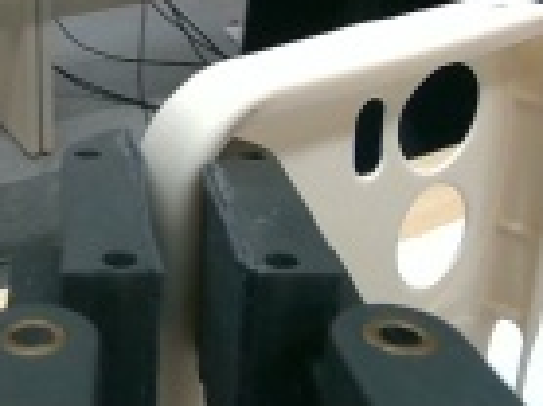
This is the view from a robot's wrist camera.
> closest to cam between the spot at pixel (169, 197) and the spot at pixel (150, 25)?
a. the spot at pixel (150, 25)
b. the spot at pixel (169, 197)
b.
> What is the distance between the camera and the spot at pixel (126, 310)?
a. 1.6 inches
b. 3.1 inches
b.
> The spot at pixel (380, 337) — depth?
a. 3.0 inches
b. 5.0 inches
a.
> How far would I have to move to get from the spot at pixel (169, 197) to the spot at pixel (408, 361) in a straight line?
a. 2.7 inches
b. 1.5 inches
b.
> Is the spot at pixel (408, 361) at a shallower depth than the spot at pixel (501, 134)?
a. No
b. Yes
b.
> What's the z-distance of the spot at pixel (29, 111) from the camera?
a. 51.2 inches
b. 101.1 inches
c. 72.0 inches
c.
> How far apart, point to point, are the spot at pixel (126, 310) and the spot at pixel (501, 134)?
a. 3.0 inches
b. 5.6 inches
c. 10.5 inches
b.
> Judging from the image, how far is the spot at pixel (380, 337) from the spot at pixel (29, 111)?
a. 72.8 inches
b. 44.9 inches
a.
